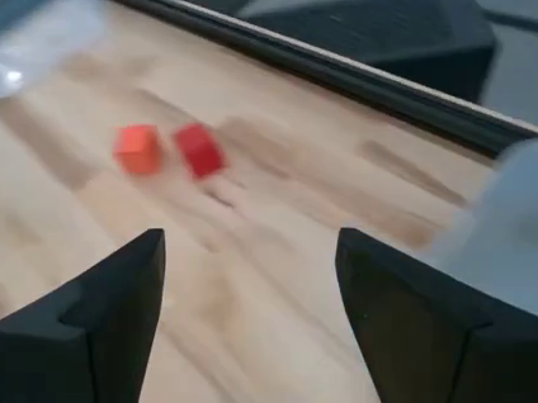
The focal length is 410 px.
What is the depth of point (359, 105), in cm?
36.0
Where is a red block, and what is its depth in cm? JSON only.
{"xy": [196, 142], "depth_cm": 35.2}
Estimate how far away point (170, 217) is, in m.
0.334
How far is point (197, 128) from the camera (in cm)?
37.6
